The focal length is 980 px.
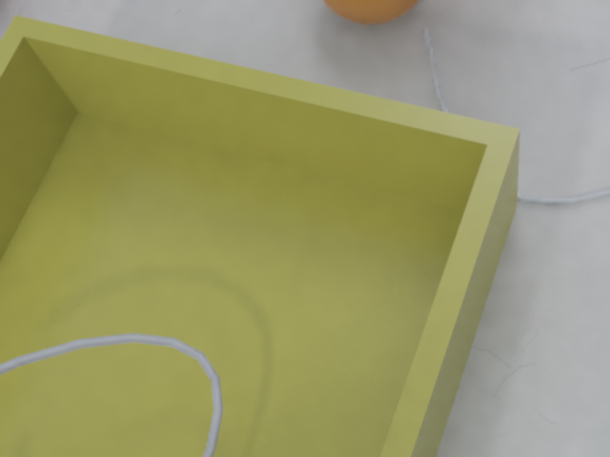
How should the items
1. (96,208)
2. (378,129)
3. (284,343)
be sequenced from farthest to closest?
(96,208) > (284,343) > (378,129)

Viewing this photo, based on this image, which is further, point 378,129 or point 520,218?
point 520,218

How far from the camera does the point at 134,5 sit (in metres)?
0.586

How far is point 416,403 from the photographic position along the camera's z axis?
378mm

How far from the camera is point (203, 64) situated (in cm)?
46.5

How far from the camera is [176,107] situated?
1.645ft

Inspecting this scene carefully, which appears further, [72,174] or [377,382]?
[72,174]

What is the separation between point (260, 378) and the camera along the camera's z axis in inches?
18.49

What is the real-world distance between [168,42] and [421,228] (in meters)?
0.193

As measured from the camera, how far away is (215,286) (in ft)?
1.623

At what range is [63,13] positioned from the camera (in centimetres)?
59.4

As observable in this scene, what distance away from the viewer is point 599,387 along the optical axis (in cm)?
44.3

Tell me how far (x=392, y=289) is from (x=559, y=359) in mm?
85

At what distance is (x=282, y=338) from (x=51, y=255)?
0.445ft

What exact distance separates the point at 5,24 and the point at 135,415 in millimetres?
268

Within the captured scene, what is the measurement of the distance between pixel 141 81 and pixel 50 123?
0.242ft

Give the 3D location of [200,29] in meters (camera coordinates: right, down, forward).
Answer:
(-0.060, -0.115, 0.570)

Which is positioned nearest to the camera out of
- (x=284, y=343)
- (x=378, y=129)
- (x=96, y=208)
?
(x=378, y=129)

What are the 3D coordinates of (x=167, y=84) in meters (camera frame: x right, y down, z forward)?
(-0.067, -0.071, 0.481)

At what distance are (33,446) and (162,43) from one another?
9.37 inches

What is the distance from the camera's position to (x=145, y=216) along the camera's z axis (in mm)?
519

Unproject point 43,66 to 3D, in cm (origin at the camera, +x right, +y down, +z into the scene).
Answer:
(-13.7, -8.5, 51.4)
